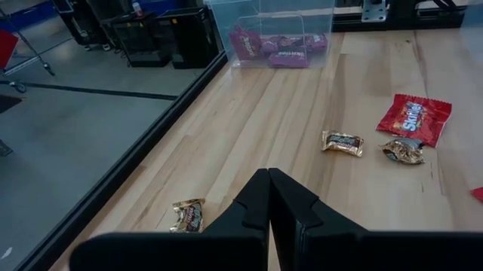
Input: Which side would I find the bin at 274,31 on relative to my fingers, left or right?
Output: It's right for the bin at 274,31.
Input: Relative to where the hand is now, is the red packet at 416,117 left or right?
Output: That's right.
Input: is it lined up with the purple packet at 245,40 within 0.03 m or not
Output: no
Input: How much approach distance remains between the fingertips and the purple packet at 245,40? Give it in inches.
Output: Around 17 in forward.
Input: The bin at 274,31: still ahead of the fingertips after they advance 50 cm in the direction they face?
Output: no
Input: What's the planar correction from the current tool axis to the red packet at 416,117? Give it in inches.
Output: Shift 9 in right and 1 in down.
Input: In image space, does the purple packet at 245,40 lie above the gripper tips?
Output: Yes.
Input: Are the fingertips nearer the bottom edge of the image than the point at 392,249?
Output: No.
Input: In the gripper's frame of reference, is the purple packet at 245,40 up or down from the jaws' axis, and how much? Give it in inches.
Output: Go 3 in up.
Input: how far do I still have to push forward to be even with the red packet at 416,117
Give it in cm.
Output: That'd be 22 cm.
